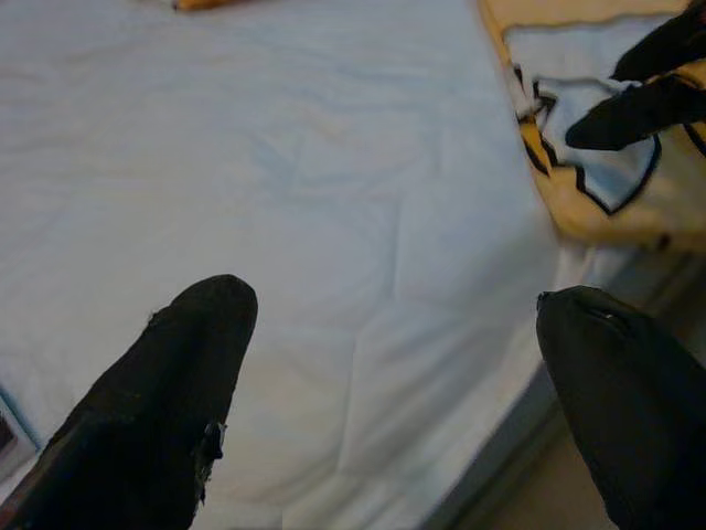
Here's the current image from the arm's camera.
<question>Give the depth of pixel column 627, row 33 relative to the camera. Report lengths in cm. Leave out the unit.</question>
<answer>35.0</answer>
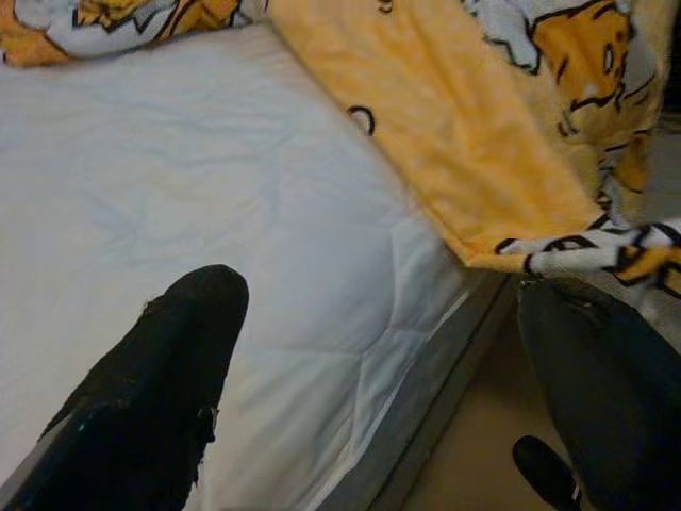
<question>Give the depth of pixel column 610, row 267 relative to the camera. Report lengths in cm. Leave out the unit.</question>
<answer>28.7</answer>
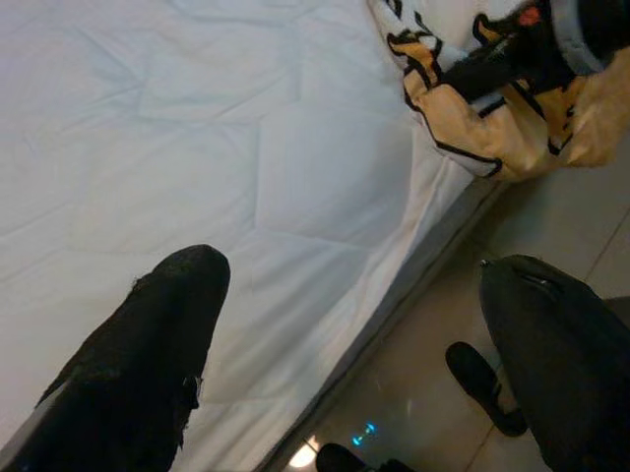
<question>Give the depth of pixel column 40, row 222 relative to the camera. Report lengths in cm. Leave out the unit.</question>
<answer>25.5</answer>
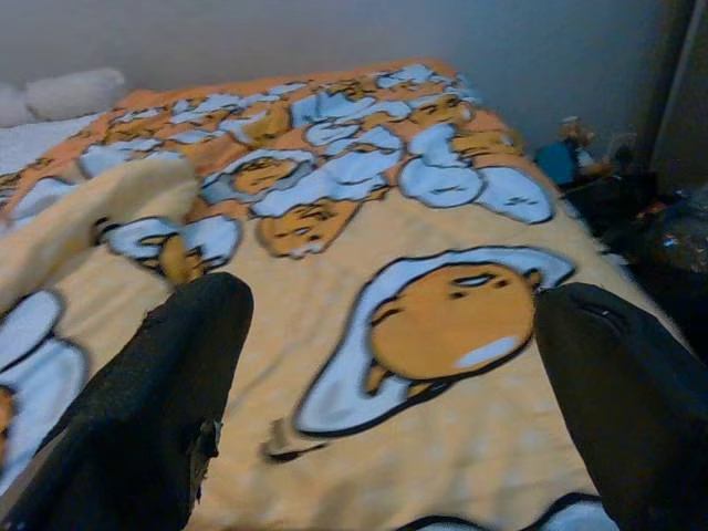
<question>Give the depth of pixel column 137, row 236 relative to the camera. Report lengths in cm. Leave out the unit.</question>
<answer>46.5</answer>
